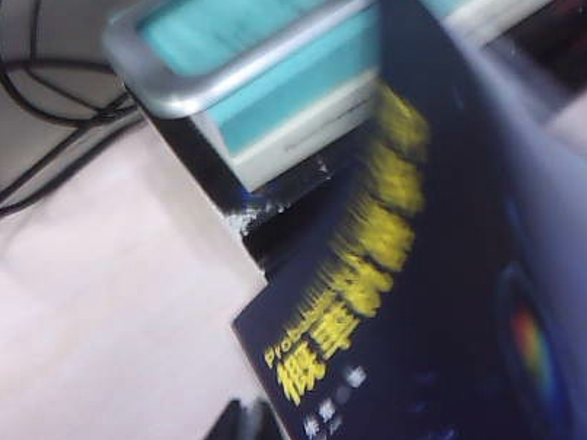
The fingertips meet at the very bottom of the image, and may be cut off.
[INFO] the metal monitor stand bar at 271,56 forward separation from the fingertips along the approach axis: 0.26 m.
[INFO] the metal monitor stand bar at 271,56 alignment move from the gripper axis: 0.01 m to the left and 0.04 m down.
